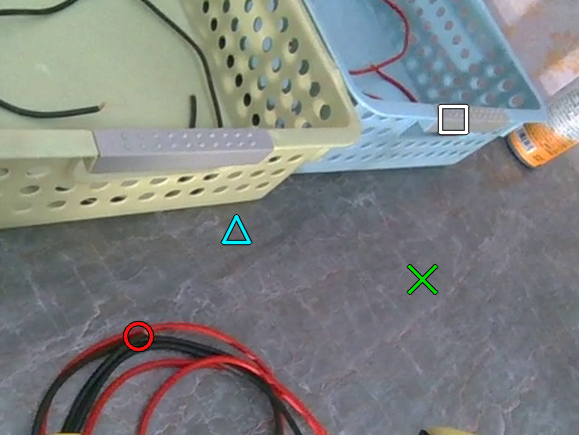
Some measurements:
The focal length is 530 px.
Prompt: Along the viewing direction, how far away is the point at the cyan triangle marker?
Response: 306 millimetres

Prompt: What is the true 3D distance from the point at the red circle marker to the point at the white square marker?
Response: 221 millimetres

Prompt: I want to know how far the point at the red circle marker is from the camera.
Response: 234 millimetres

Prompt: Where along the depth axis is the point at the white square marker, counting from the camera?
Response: 328 millimetres

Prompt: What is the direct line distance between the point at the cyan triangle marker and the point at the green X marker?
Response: 147 millimetres

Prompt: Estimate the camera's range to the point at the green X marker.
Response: 377 millimetres

